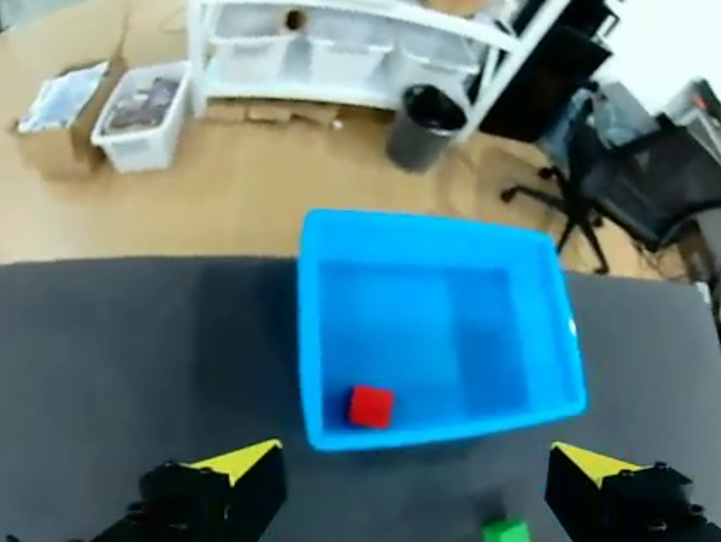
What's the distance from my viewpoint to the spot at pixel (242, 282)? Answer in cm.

Around 30.8 cm

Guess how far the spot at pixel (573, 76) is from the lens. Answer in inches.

Around 47.7 in

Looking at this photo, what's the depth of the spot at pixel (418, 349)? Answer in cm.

Around 31.2 cm

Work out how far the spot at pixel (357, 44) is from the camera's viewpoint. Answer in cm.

Around 108.2 cm

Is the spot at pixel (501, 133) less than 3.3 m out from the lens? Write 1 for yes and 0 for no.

1

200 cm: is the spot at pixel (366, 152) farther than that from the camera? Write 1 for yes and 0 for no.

0

